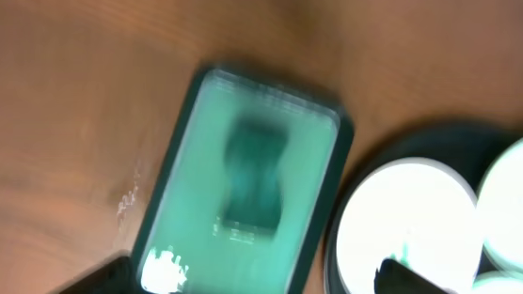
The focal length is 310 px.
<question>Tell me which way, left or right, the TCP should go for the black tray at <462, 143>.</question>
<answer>right</answer>
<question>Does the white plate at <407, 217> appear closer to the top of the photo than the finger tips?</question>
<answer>yes</answer>
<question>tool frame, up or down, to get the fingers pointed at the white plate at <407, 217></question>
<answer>down</answer>
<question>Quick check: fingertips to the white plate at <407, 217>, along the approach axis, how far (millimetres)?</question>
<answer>242</answer>
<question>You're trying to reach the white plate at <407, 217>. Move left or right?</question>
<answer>right</answer>
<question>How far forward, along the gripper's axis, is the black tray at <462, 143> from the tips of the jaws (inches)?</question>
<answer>11</answer>
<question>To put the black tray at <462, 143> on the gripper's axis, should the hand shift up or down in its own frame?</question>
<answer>down</answer>
